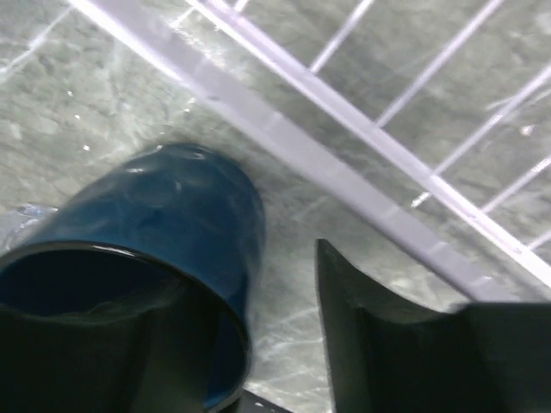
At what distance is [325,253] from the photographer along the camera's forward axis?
123mm

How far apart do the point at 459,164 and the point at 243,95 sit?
0.108 m

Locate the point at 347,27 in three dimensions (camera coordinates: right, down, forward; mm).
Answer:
(26, -71, 135)

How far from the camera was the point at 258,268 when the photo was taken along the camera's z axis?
0.138 m

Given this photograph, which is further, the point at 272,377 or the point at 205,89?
the point at 272,377

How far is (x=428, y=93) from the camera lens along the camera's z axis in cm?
14.6

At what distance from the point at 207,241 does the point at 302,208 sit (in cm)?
8.1

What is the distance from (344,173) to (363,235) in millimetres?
40

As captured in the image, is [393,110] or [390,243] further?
[390,243]

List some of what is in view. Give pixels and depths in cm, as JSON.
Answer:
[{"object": "navy mug", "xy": [173, 214], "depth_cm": 10.7}]

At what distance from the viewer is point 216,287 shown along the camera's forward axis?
9.8cm

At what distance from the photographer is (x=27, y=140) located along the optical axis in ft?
0.550

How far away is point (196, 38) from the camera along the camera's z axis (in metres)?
0.140

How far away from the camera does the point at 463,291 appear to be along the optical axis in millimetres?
203

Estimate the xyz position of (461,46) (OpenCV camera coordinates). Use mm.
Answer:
(73, -64, 136)

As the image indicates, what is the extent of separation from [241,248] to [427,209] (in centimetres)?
10.5

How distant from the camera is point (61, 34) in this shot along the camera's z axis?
0.466 ft

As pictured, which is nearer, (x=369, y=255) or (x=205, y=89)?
(x=205, y=89)
